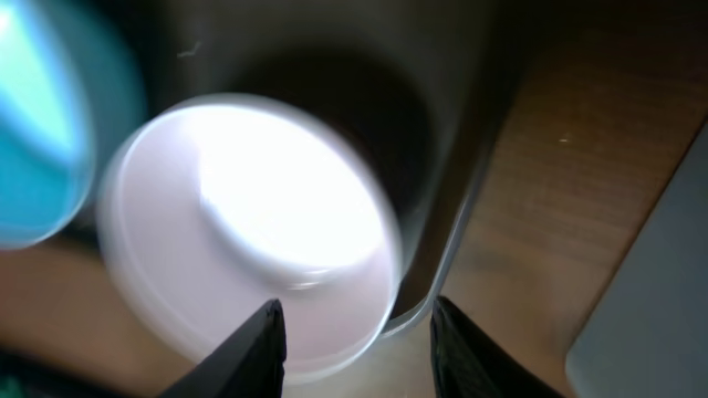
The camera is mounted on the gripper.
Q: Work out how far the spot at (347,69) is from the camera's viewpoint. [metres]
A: 0.151 m.
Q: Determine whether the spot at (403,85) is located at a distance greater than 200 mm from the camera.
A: Nope.
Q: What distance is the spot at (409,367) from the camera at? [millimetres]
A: 207 mm.
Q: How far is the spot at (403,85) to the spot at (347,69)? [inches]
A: 1.0 in.
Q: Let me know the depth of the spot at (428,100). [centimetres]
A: 14.9 cm.
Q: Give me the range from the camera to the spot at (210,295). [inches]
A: 7.0 in.
